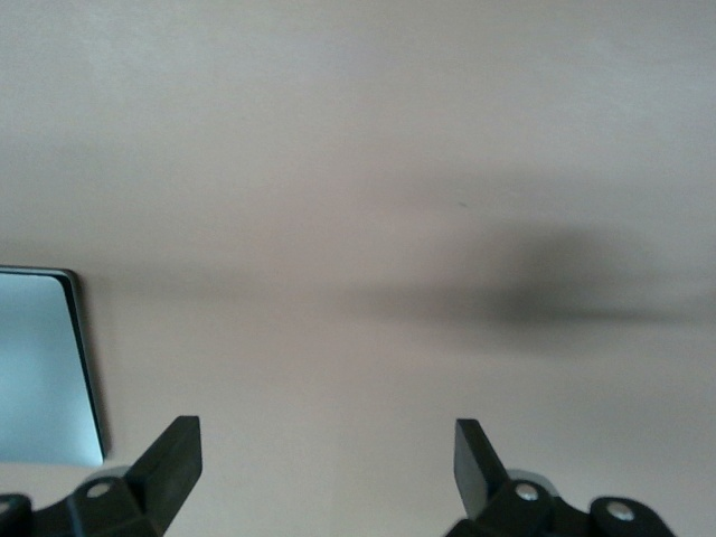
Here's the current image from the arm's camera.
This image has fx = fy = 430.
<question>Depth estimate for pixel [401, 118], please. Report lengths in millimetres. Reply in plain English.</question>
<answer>In this image, the depth of pixel [401, 118] is roughly 328 mm.</answer>
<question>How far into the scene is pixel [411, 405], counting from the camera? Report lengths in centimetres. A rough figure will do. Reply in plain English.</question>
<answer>Pixel [411, 405] lies at roughly 42 cm from the camera.</answer>
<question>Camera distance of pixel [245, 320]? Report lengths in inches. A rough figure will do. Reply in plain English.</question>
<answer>The distance from the camera to pixel [245, 320] is 15 in.</answer>
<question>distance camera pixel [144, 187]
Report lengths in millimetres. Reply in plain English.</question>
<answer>The camera is separated from pixel [144, 187] by 347 mm.</answer>
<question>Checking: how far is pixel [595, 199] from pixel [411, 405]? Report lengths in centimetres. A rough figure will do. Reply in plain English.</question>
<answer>The Euclidean distance from pixel [595, 199] to pixel [411, 405] measures 25 cm.</answer>
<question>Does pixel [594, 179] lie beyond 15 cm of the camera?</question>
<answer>Yes</answer>
